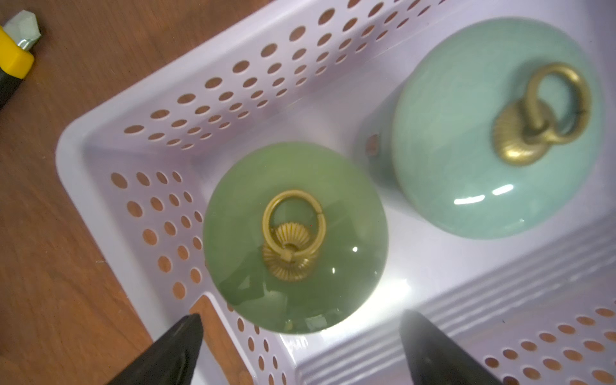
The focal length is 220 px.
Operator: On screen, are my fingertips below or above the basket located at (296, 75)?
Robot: below
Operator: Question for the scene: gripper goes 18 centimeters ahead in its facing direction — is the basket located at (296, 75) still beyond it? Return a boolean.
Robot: false
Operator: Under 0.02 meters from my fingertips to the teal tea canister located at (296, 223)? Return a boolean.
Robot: false
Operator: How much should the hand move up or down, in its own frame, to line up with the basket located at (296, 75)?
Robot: up: 9.1 centimeters
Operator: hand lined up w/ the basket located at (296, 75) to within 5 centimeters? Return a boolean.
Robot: false
